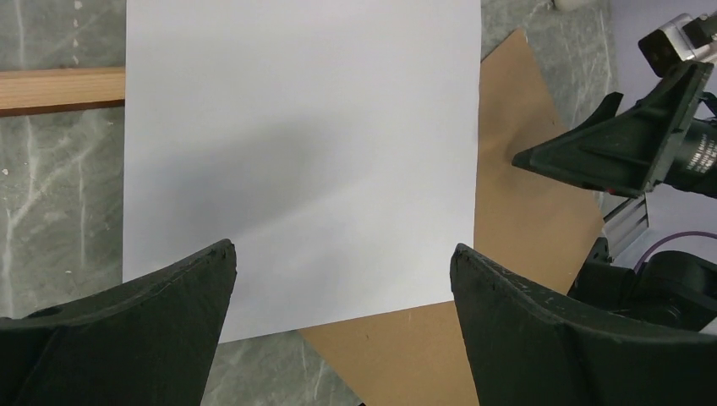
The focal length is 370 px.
Q1. Determine whether the surface at [686, 81] is located at a distance greater than 10 centimetres from the camera.
A1. yes

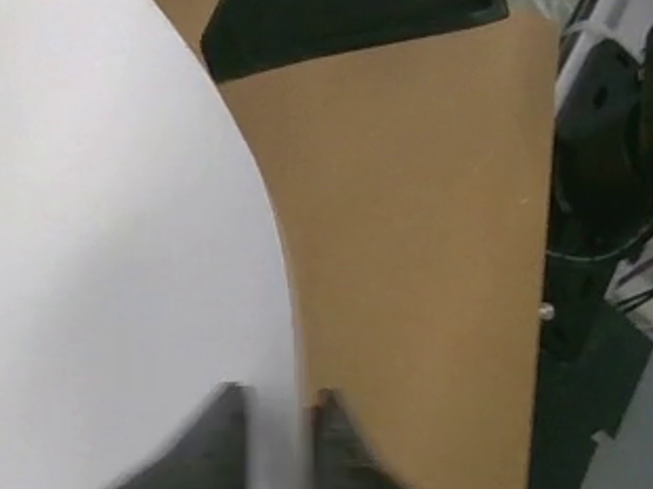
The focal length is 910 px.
Q2. Determine whether the surface at [597, 416] is located at a distance greater than 90 centimetres from the camera.
A2. no

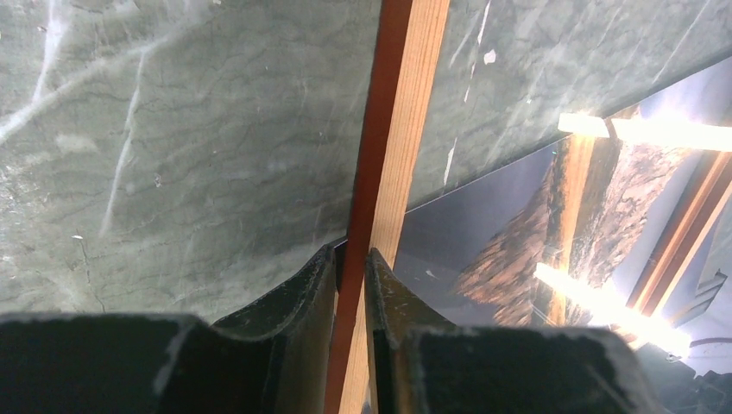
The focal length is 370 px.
Q3. Determine whether the surface at [616, 170] is located at a distance greater than 13 centimetres from the camera.
A3. yes

